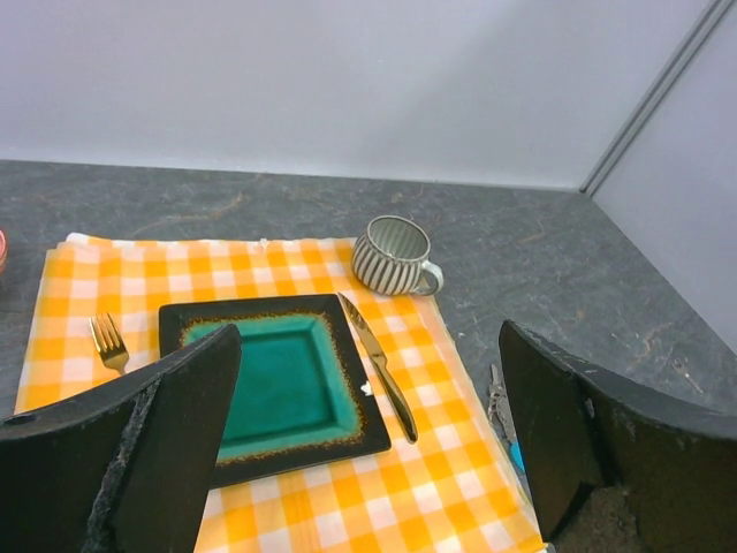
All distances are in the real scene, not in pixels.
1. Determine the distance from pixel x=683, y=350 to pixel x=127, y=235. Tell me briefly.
Somewhere around 0.838 meters.
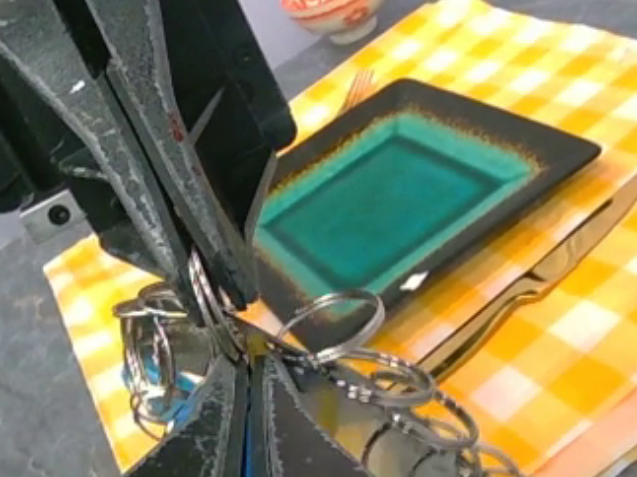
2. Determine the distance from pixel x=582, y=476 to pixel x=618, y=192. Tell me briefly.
Somewhere around 0.185 meters.
